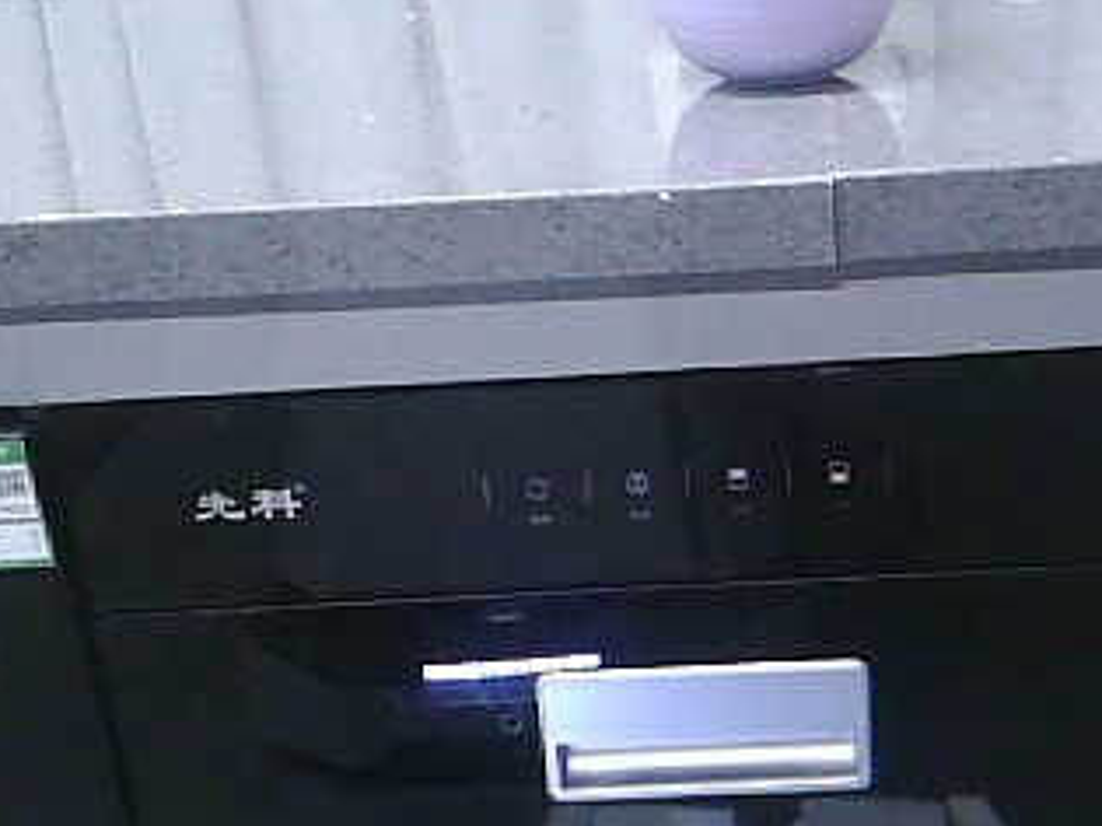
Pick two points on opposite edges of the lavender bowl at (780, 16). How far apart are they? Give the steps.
Real size ≈ 11.6 cm
Edges: (663, 27), (890, 6)
Size in the image = √((890 − 663)² + (27 − 6)²) = 228 px
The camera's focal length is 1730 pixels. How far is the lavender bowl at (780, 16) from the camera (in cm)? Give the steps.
Depth = focal length × real size / size in the image = 1730 × 11.6 / 228 = 88.0 cm
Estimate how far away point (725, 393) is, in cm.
79.9
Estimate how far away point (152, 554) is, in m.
0.831
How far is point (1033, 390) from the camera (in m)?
0.799
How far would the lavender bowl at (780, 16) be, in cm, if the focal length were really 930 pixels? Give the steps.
Depth = focal length × real size / size in the image = 930 × 11.6 / 228 = 47.3 cm
